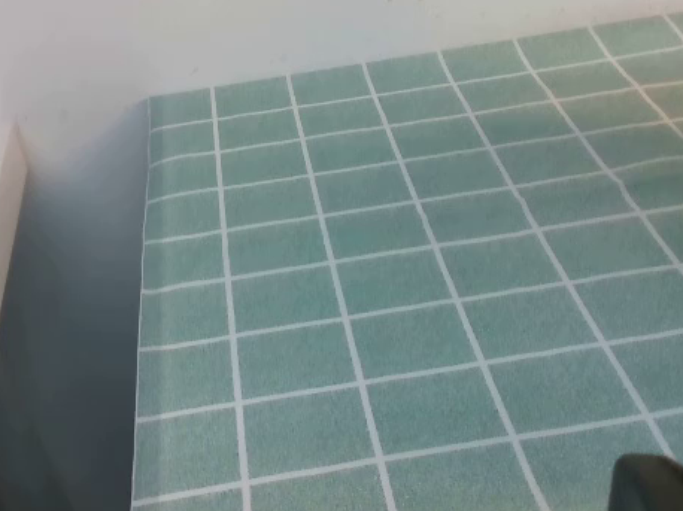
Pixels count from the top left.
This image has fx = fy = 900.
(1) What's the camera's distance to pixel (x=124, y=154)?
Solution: 0.631 metres.
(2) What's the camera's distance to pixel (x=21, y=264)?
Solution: 0.666 metres.
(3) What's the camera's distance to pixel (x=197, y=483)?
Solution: 0.333 metres.
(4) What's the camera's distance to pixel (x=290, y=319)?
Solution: 0.406 metres.
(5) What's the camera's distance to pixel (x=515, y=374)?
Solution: 0.364 metres.
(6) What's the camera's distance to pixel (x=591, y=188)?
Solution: 0.469 metres.
